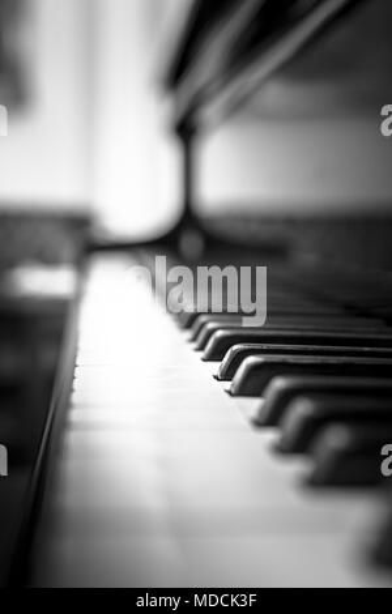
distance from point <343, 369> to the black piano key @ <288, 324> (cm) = 11
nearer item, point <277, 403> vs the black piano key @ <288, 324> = point <277, 403>
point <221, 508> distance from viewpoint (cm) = 37
